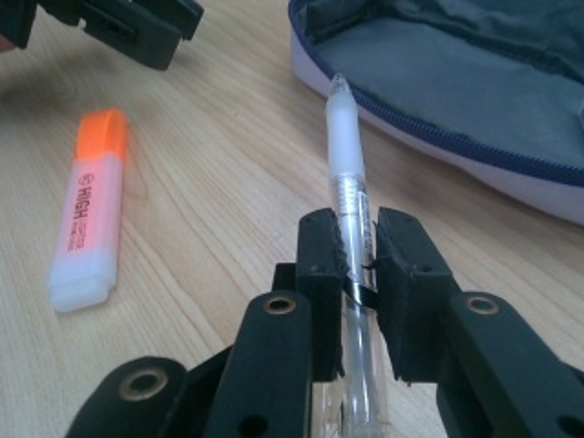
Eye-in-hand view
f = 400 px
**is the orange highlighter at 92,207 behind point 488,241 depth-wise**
Yes.

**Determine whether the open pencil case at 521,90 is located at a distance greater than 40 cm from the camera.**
No.

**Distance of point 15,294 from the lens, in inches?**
Around 7.1 in.

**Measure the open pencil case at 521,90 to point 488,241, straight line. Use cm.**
Around 9.9 cm.

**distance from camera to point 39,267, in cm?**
Around 18.8 cm.

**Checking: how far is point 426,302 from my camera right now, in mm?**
Around 71 mm.

